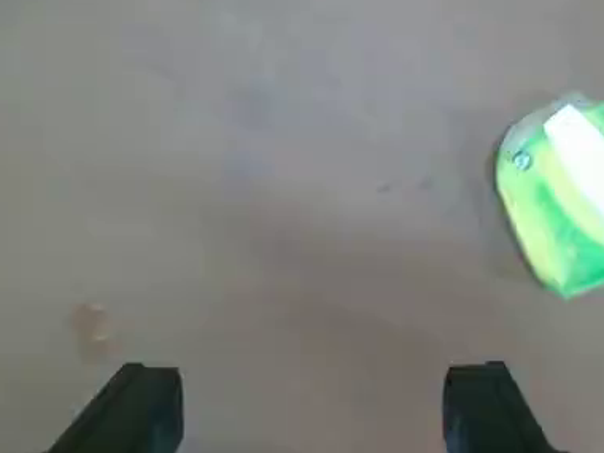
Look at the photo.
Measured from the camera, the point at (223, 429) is 54.2 cm away.
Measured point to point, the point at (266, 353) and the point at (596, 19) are 38.9 cm apart.
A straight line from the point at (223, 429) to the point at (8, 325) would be 20.0 cm long.
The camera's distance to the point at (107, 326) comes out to 53.6 cm.
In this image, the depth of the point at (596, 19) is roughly 47.1 cm.
